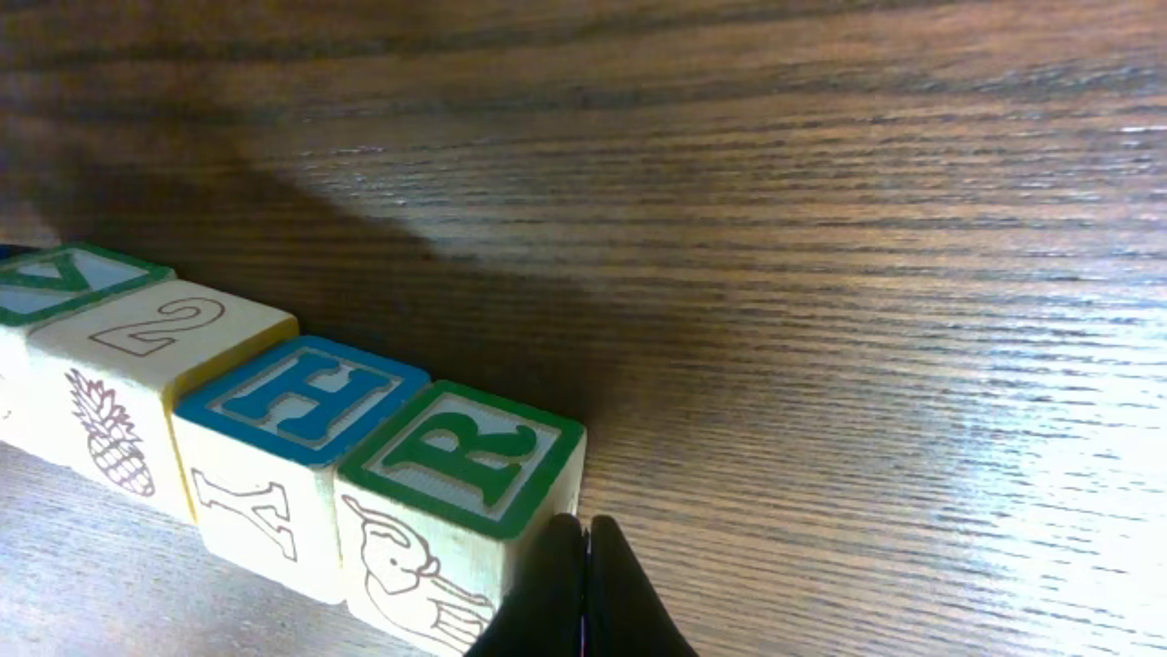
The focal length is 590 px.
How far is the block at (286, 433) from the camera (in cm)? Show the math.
True span ≈ 4.1 cm
Endpoints: (236, 563), (324, 339)
Apparent span = √((324 − 236)² + (563 − 339)²) = 241 px
Distance from the camera = focal length × true span / apparent span = 590 × 4.1 / 241 = 10.0 cm
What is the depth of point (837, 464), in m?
0.09
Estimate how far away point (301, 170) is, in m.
0.10
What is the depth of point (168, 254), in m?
0.12
